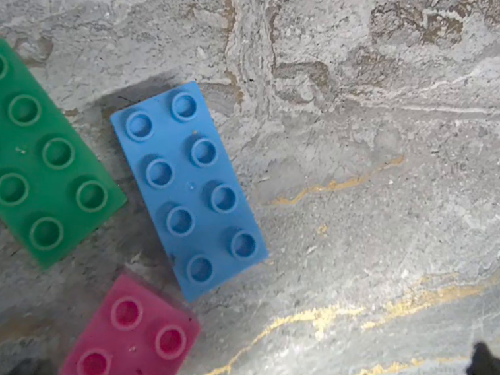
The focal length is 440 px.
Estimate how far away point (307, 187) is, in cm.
18.1
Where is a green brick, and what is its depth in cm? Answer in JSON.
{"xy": [17, 152], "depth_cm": 13.7}
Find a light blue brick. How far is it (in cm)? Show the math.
Position in the image: (188, 189)
Opposite edges: (152, 97), (229, 279)
Apparent size = sqrt((229 - 152)^2 + (279 - 97)^2) = 198 px
True size: about 6.4 cm
Depth = focal length * true size / apparent size = 440 * 6.4 / 198 = 14.2 cm
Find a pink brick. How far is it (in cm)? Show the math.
Position in the image: (131, 348)
Opposite edges: (91, 320), (177, 374)
Apparent size = sqrt((177 - 91)^2 + (374 - 320)^2) = 102 px
True size: about 3.2 cm
Depth = focal length * true size / apparent size = 440 * 3.2 / 102 = 13.8 cm
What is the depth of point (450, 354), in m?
0.188
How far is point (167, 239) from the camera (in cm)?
14.8
